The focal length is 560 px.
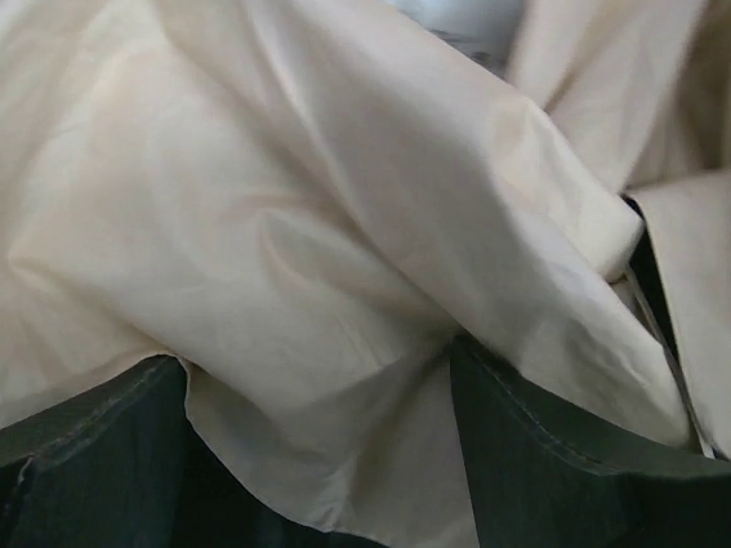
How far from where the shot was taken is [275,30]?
12.1cm

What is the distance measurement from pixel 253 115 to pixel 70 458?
8.5 cm

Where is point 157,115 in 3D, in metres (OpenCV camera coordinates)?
(-0.050, -0.038, 0.132)

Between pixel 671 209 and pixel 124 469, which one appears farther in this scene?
pixel 671 209

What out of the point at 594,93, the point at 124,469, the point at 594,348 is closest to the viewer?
the point at 124,469

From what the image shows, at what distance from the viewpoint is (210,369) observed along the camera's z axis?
5.05 inches

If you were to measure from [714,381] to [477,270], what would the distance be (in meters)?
0.058

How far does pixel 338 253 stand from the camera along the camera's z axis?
0.128 metres

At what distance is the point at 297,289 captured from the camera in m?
0.129

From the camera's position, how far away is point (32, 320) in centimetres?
12.6

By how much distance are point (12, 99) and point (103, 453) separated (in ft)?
0.282

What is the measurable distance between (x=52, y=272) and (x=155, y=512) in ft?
0.195

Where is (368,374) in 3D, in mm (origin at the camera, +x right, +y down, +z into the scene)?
(1, 24, 132)

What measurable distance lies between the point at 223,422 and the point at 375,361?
4.1 centimetres

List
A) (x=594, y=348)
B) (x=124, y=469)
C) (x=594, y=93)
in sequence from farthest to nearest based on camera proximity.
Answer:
1. (x=594, y=93)
2. (x=594, y=348)
3. (x=124, y=469)

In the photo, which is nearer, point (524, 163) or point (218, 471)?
point (524, 163)

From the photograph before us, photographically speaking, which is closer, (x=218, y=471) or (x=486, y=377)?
(x=486, y=377)

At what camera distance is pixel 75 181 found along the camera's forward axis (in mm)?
130

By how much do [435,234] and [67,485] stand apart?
3.19 inches

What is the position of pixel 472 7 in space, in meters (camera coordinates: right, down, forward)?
(0.032, -0.080, 0.167)

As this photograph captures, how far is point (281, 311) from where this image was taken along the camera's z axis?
128 mm

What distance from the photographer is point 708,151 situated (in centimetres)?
15.5

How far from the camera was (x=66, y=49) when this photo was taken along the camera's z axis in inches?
5.01
